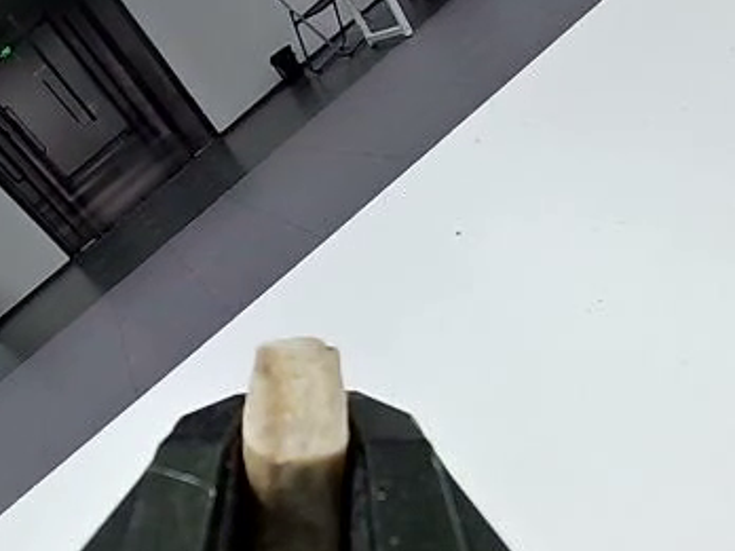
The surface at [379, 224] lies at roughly 422 mm from the camera.
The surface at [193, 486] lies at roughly 64 mm from the camera.
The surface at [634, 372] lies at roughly 205 mm from the camera.
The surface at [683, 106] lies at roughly 321 mm from the camera.
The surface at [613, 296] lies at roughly 240 mm from the camera.
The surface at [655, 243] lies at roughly 252 mm from the camera.
